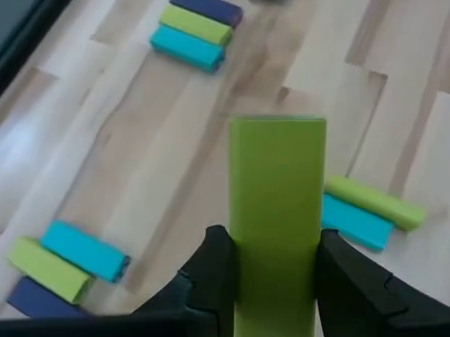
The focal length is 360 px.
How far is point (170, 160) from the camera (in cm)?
32.6
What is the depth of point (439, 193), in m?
0.285
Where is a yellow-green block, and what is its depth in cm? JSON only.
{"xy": [275, 191], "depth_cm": 9.0}
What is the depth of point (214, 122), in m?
0.333
